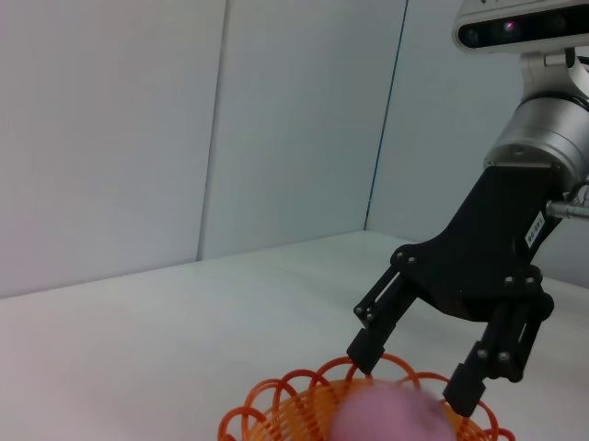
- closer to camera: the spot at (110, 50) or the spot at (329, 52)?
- The spot at (110, 50)
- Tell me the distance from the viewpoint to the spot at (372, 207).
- Roughly 0.959 metres
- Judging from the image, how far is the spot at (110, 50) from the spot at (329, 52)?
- Roughly 0.341 metres
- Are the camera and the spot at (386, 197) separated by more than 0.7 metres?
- Yep
